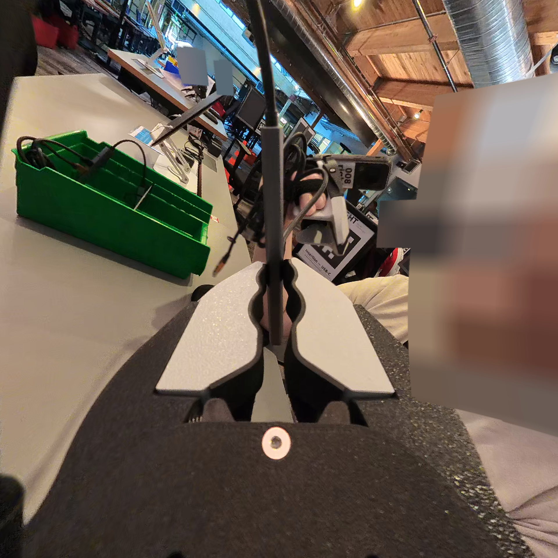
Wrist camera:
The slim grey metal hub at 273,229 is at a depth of 11.3 centimeters.
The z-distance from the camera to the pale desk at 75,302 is 31.7 centimeters.
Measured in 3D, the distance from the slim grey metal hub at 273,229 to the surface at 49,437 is 28.9 centimeters.
